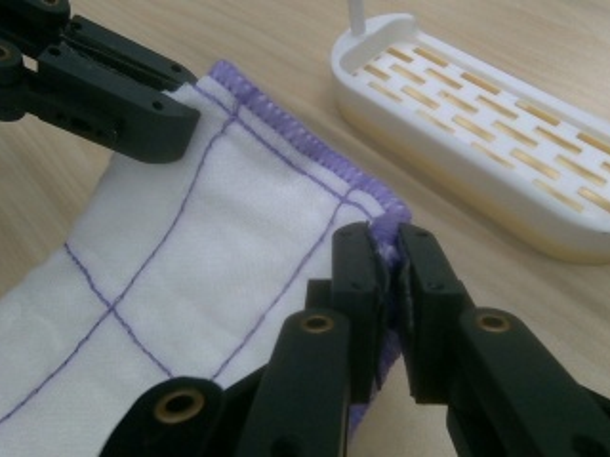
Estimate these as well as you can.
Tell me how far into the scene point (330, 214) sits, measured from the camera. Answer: 105 mm.
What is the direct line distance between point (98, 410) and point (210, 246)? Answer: 54 mm.
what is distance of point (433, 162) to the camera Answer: 176 mm.
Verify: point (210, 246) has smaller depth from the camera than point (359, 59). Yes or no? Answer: Yes.
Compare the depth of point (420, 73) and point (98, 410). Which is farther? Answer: Point (420, 73).
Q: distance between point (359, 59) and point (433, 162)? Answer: 74 mm.
